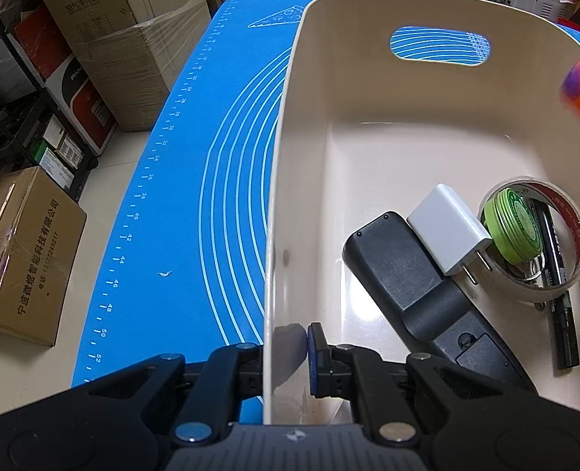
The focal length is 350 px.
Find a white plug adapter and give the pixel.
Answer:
(450, 231)

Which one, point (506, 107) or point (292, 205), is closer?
point (292, 205)

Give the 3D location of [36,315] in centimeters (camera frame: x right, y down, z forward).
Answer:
(-60.0, 18.1, 64.7)

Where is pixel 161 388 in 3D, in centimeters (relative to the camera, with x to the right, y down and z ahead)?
(-3.1, 3.6, 7.2)

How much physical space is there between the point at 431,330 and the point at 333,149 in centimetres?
15.4

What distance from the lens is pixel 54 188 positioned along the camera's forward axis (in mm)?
729

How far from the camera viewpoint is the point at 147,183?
11.09 inches

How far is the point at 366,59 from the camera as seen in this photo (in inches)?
9.06

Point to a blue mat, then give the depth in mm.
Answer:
[184, 204], 265 mm

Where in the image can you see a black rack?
(4, 97)

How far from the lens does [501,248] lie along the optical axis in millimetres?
183

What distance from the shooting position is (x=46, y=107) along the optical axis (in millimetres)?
732

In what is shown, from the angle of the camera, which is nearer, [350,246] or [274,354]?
[274,354]

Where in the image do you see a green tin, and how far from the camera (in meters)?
(511, 224), 0.178 meters

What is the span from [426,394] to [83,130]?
1095 millimetres

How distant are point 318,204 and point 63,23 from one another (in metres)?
0.888

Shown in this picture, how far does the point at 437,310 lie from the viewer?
185mm

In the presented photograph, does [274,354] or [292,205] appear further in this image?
[292,205]

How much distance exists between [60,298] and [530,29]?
996 mm

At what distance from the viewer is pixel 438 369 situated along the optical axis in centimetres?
8.0

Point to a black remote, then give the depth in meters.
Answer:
(416, 288), 0.194 meters

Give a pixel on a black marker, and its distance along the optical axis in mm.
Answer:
(564, 334), 166 mm

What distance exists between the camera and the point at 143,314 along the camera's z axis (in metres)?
0.227
